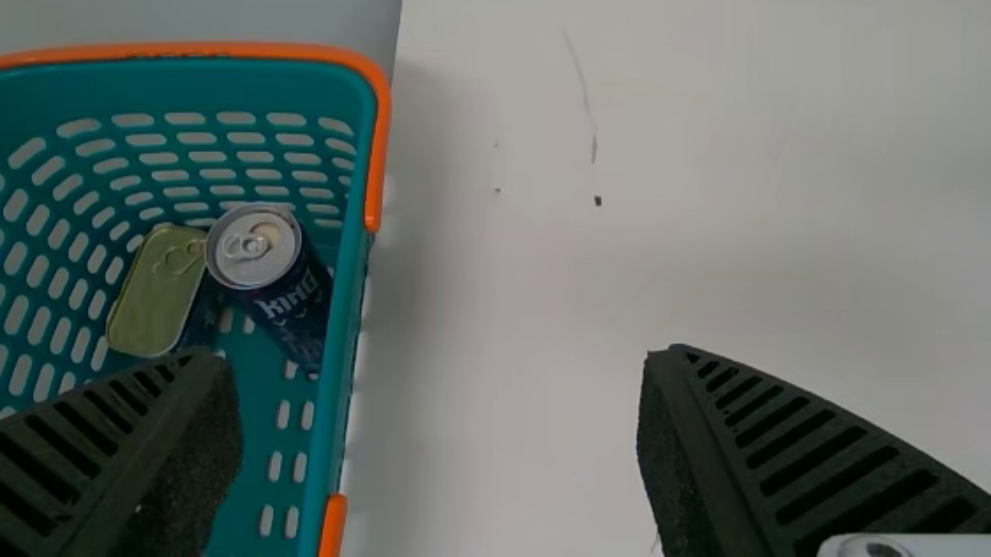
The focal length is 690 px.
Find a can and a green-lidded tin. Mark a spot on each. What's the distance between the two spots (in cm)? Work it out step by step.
Can: at (258, 247), depth ≈ 37.7 cm
Green-lidded tin: at (157, 295), depth ≈ 48.9 cm
Offset across the image ≈ 11.2 cm
Depth offset = 48.9 − 37.7 = 11.2 cm
Straight-line distance = √(offset across the image² + depth offset²) = √(11.2² + 11.2²) = 15.8 cm
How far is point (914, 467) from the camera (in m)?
0.082
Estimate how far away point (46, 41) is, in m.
0.573
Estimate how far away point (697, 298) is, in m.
0.370
